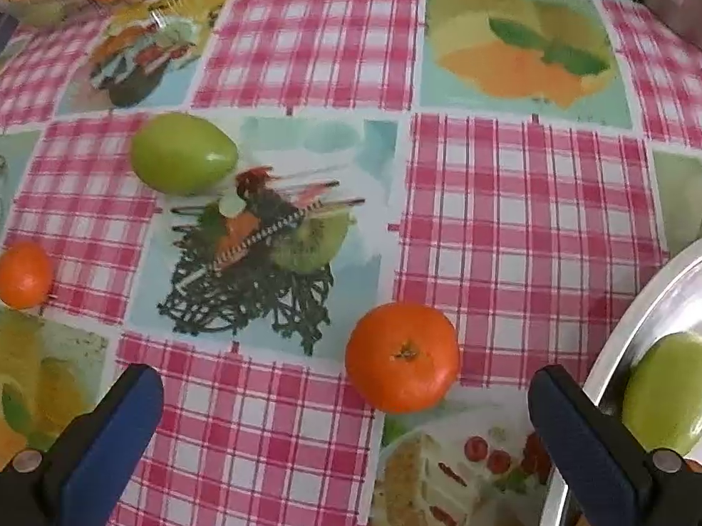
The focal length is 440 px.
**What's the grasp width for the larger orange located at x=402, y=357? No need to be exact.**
4 centimeters

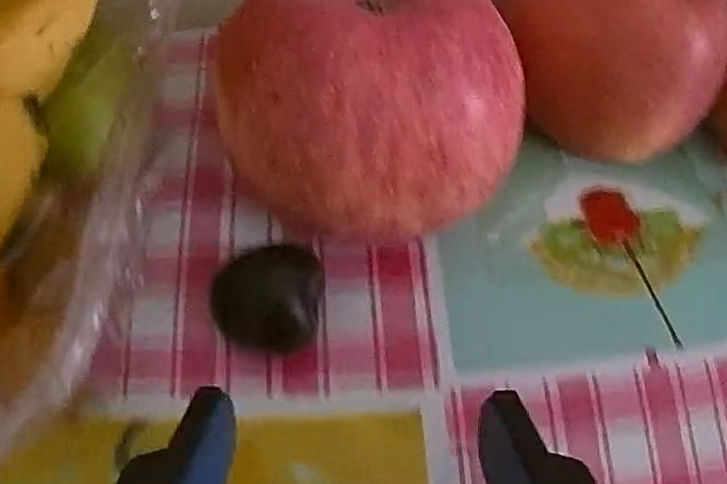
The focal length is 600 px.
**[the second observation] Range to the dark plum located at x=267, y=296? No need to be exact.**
15 centimeters

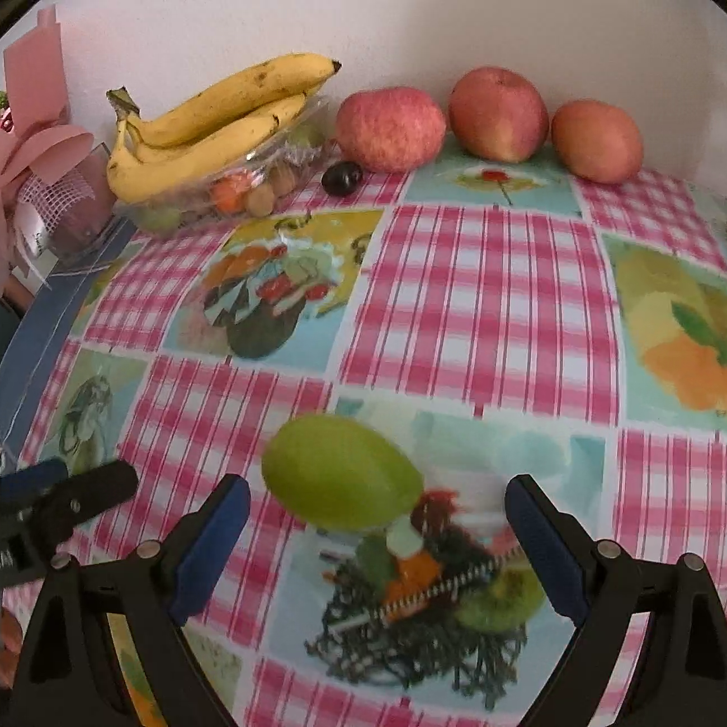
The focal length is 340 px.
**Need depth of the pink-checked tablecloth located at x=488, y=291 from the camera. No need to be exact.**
15 centimeters

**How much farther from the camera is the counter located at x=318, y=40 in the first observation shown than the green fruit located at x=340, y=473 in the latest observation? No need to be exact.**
13 centimeters

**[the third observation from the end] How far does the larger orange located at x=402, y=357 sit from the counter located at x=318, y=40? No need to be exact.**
18 centimeters

